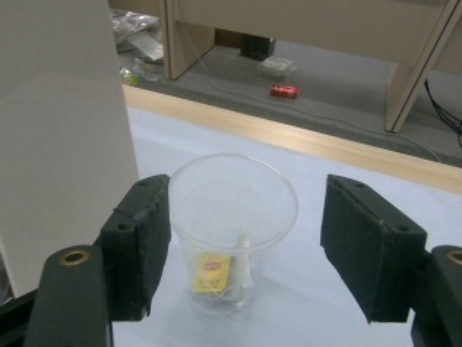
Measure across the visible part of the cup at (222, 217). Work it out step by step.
True size ≈ 7.9 cm
Opposite edges: (190, 275), (255, 159)
Size in the image = √((255 − 190)² + (275 − 159)²) = 133 px
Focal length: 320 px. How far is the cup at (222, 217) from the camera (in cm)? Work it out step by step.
Depth = focal length × true size / size in the image = 320 × 7.9 / 133 = 19.0 cm
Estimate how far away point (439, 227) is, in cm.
27.8
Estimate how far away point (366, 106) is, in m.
1.648
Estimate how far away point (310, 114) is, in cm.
156.6
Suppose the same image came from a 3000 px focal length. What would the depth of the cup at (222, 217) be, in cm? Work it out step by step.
Depth = focal length × true size / size in the image = 3000 × 7.9 / 133 = 178.2 cm
